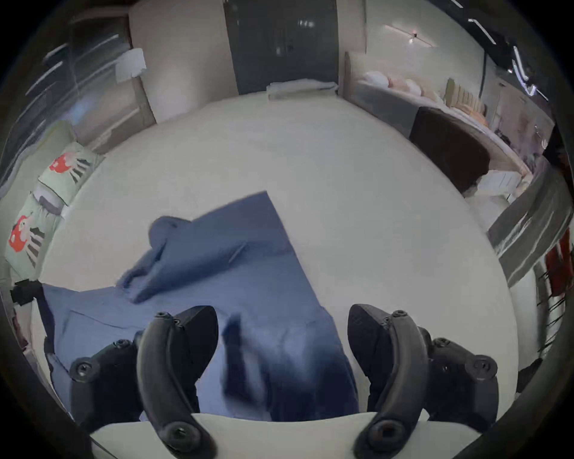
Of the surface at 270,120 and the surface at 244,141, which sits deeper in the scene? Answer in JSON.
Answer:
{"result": "surface at 270,120"}
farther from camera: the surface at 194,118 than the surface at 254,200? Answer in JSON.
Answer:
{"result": true}
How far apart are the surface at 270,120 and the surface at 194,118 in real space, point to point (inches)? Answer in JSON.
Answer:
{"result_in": 16}
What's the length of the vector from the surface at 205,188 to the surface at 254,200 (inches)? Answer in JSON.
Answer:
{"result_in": 4}
